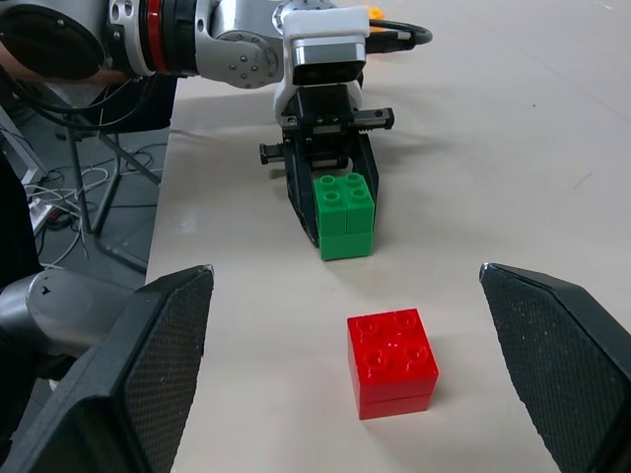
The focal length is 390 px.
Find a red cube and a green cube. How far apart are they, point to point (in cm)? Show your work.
Red cube: at (390, 357), depth ≈ 14.8 cm
Green cube: at (331, 211), depth ≈ 20.5 cm
Offset in the image plane ≈ 6.2 cm
Depth offset = 20.5 − 14.8 = 5.7 cm
Straight-line distance = √(offset in the image plane² + depth offset²) = √(6.2² + 5.7²) = 8.4 cm
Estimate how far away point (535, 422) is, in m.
0.078
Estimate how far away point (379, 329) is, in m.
0.157
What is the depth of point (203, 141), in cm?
33.9
